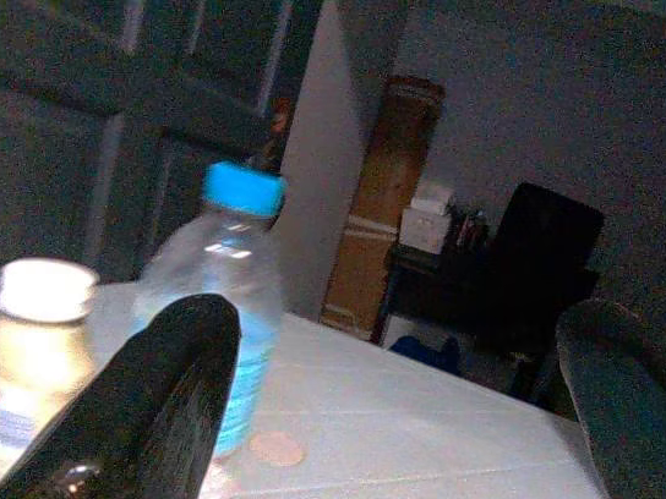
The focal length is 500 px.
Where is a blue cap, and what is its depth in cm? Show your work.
Position in the image: (240, 188)
Endpoints: (206, 178), (281, 199)
Apparent size = √((281 − 206)² + (199 − 178)²) = 78 px
Real size ≈ 3.5 cm
Depth = focal length × real size / apparent size = 500 × 3.5 / 78 = 22.4 cm
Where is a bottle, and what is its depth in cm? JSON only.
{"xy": [33, 363], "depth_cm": 22.9}
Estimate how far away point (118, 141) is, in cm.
62.8
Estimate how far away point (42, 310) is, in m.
0.228
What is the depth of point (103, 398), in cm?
6.1
